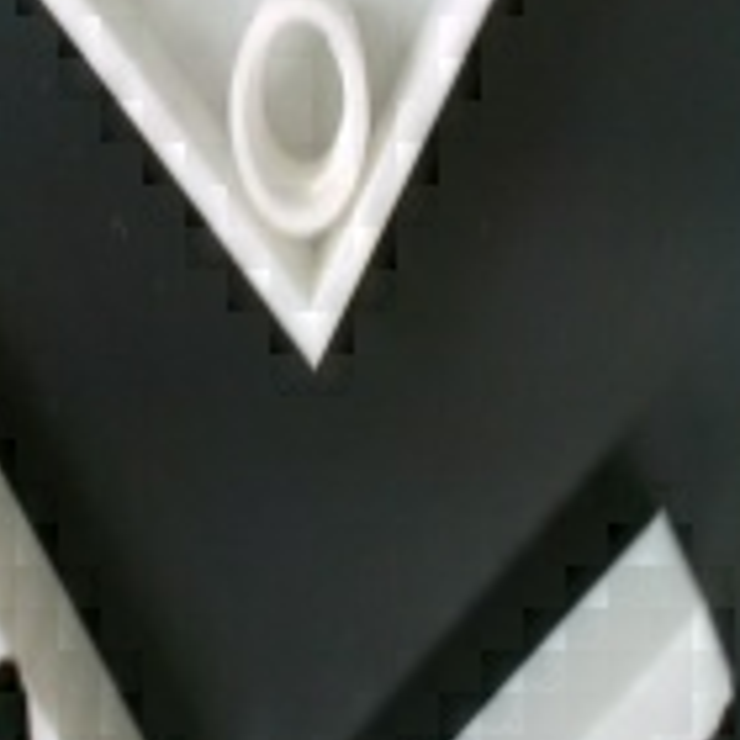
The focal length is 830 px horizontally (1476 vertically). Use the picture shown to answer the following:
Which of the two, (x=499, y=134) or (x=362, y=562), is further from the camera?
(x=362, y=562)

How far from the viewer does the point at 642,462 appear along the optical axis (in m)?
0.25

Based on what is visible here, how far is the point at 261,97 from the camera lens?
8.22 inches

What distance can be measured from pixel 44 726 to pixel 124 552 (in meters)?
0.04

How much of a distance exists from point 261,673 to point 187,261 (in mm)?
76

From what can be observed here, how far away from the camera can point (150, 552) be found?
246 mm

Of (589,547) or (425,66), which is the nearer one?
(425,66)

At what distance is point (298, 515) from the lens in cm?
24.6

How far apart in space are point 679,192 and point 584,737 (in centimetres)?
8.8

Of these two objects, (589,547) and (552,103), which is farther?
(589,547)

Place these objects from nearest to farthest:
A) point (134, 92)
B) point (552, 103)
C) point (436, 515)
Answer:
point (134, 92), point (552, 103), point (436, 515)

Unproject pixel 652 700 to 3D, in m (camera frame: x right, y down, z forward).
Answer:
(0.076, 0.050, 0.235)

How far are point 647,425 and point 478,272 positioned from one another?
0.184ft

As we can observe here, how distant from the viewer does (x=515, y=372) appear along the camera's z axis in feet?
0.79

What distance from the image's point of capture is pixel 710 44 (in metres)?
0.23

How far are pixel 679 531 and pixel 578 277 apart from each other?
55 millimetres

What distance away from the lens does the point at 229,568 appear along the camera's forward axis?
0.815 ft

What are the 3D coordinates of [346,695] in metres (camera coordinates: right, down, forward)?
(-0.007, 0.056, 0.259)

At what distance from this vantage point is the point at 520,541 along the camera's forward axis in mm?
251

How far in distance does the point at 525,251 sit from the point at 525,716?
0.08 m

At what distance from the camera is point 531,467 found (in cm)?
24.6

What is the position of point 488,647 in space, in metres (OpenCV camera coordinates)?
(0.036, 0.047, 0.258)

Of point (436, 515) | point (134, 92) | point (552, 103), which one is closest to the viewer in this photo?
point (134, 92)
